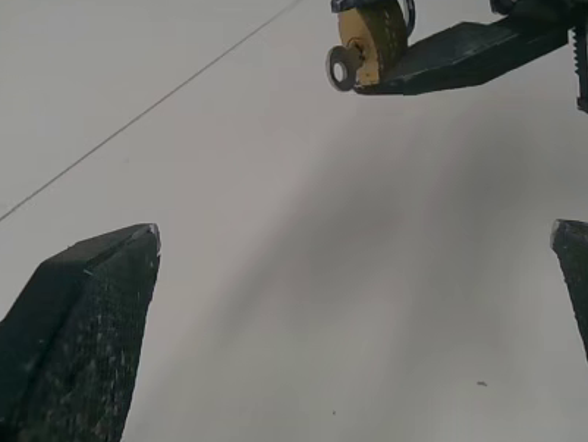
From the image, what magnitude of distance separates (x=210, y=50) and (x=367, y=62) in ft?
0.919

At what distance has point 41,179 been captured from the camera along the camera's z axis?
0.994ft

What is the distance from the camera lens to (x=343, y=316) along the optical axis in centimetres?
24.9

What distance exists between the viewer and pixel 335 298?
0.256 m

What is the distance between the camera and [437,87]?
6.61 inches

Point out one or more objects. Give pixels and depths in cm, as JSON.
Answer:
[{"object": "key bow", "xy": [342, 65], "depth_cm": 16.9}]

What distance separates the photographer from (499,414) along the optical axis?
0.220 m

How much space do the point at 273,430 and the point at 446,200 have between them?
15.8 centimetres

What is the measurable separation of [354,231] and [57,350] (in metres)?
0.231

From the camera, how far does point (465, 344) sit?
242 mm

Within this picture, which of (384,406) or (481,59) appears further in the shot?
(384,406)

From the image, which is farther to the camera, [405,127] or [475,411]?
[405,127]

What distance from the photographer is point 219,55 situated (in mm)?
418

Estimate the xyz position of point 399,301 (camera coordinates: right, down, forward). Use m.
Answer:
(0.047, 0.035, 0.256)

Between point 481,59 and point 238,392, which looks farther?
point 238,392

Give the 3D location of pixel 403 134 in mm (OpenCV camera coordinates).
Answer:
(68, -53, 351)

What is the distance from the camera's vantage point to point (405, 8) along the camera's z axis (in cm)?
17.0

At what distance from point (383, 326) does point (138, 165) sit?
16.0cm
